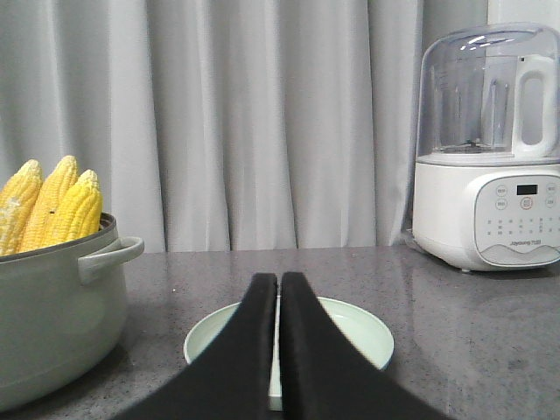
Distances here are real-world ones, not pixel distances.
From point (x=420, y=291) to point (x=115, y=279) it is 0.399 m.
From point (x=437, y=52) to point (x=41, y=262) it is 0.656 m.
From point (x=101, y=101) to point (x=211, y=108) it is 0.205 m.
